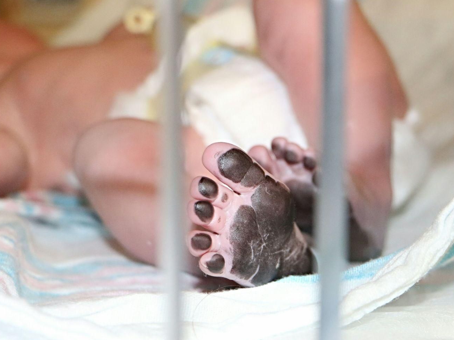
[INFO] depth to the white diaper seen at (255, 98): 423 millimeters
